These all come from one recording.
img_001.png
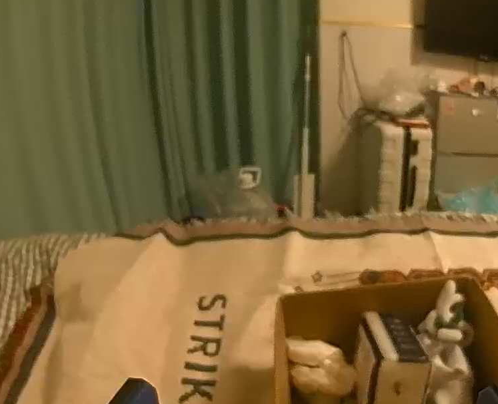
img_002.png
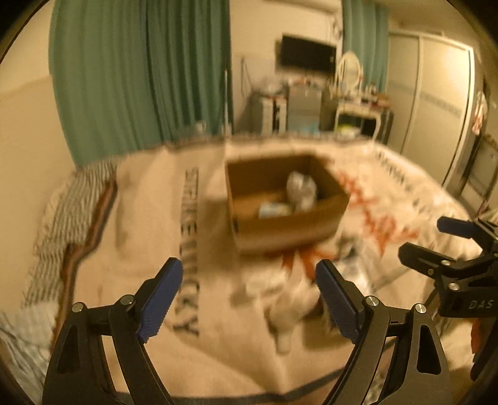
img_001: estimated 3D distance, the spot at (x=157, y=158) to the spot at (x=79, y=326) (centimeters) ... 190
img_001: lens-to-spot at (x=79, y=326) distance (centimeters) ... 48
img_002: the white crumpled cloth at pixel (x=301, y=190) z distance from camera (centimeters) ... 39
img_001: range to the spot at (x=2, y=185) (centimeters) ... 95
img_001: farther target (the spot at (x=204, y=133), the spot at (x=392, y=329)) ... spot at (x=204, y=133)
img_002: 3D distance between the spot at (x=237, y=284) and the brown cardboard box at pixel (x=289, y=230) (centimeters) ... 13
